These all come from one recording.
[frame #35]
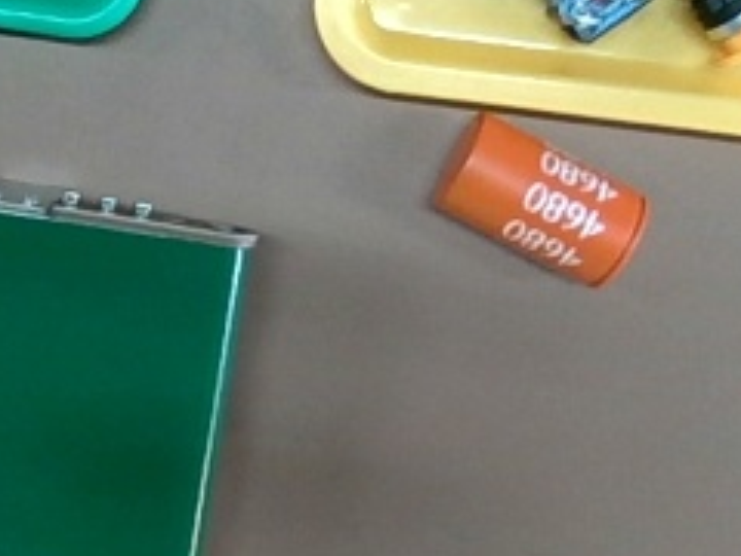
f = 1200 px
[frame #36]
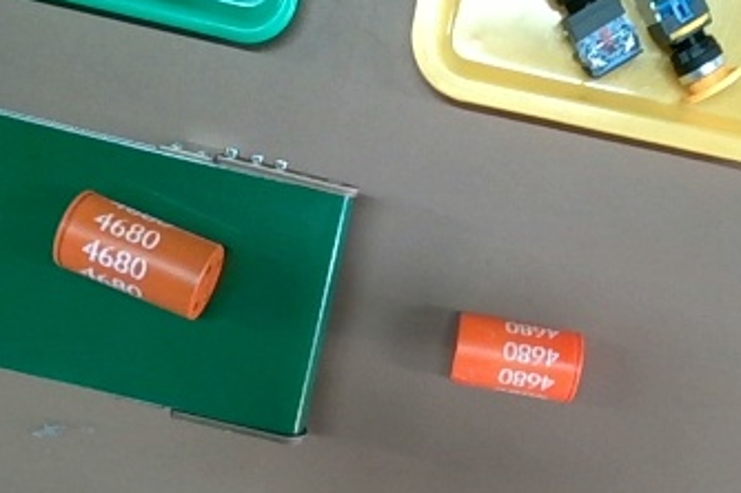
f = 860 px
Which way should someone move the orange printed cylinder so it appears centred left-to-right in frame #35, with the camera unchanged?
left
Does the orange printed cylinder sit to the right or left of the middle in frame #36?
left
